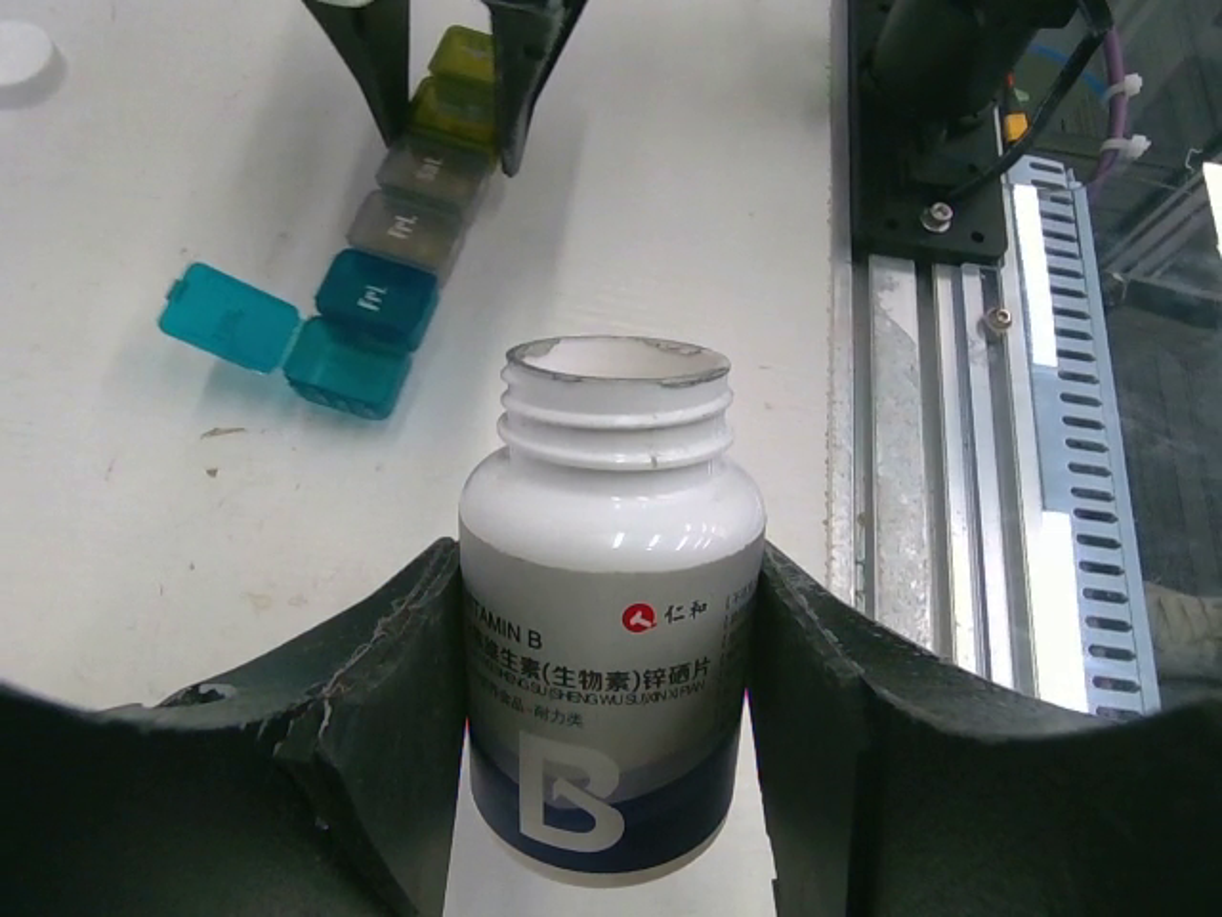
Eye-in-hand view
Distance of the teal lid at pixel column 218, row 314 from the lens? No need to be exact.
10 in.
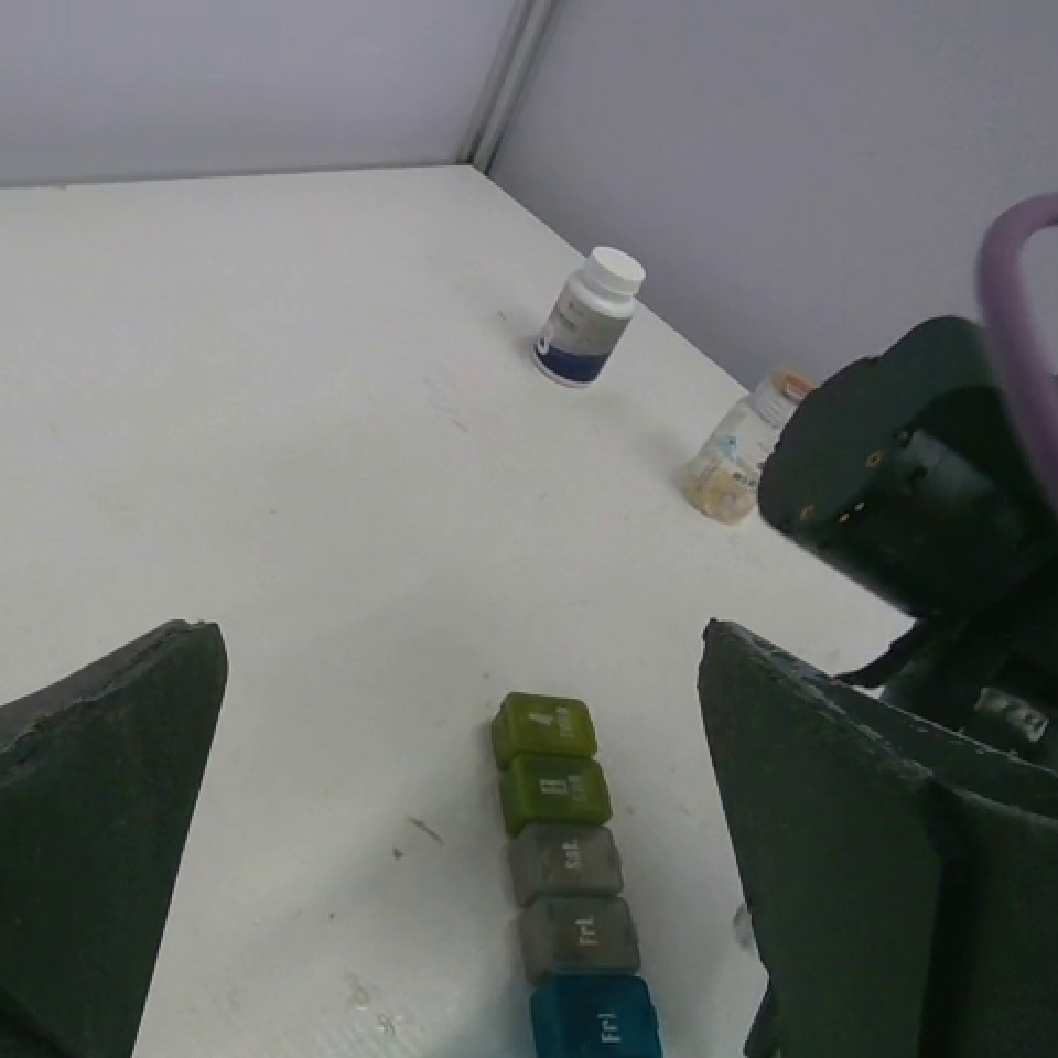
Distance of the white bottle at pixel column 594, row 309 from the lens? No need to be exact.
22 in.
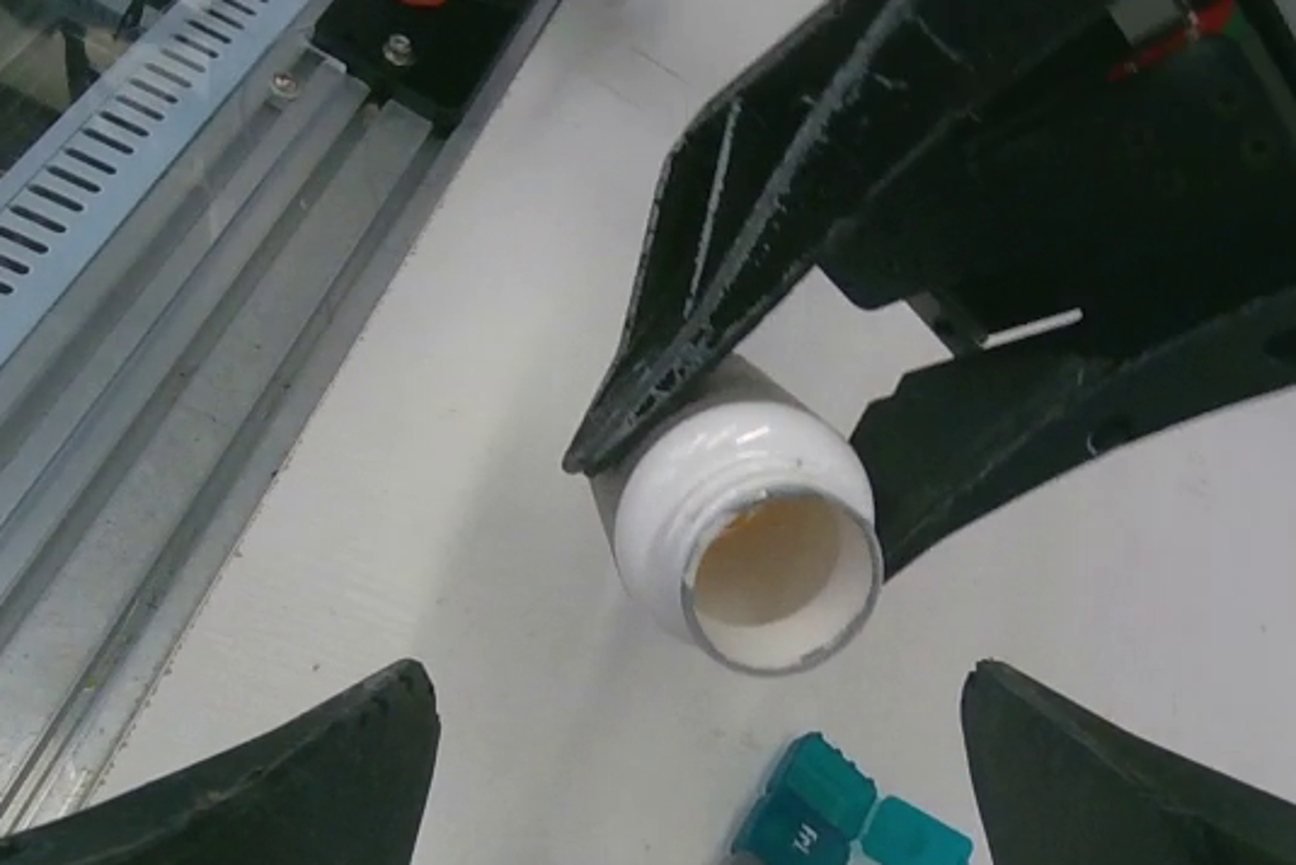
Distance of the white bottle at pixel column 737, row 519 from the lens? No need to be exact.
6 in.
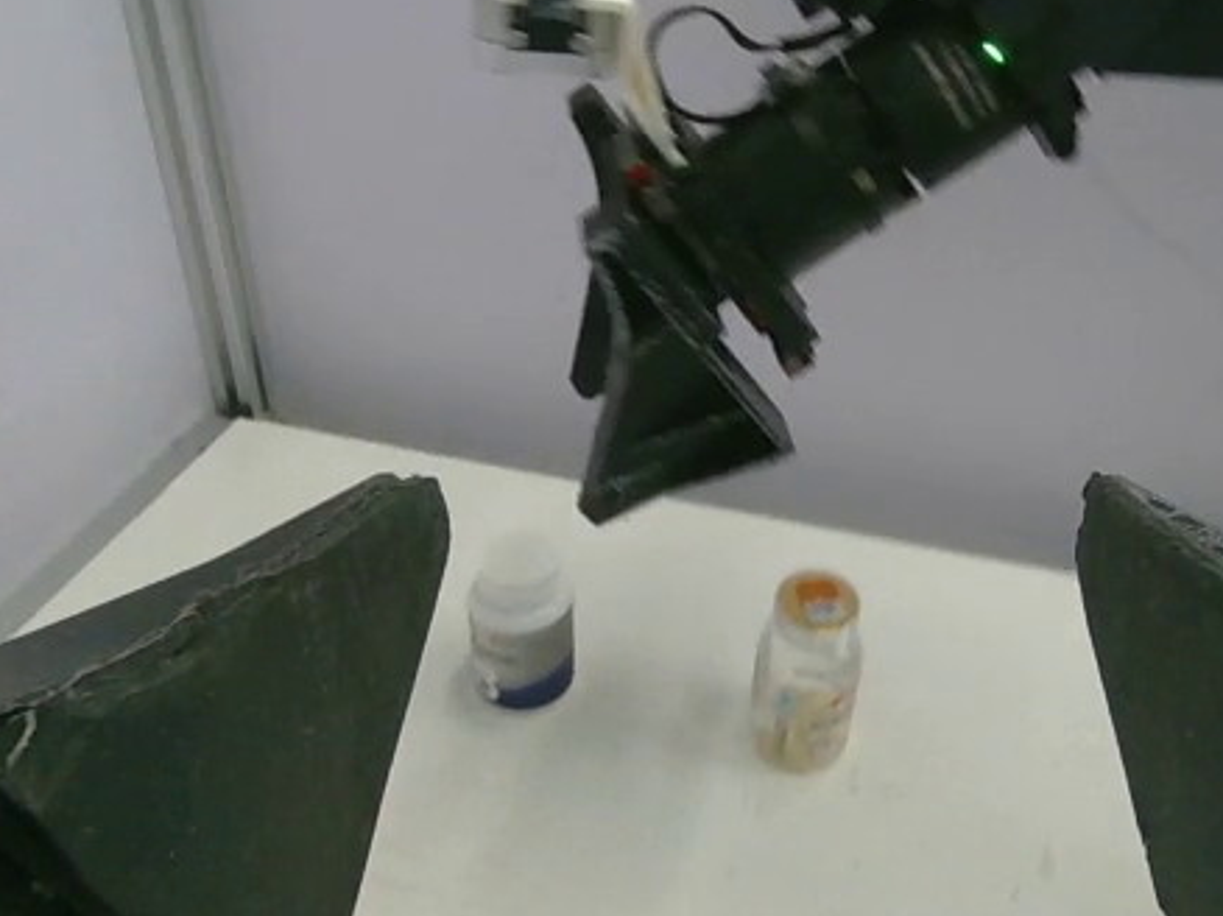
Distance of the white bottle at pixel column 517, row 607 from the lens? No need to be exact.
20 in.
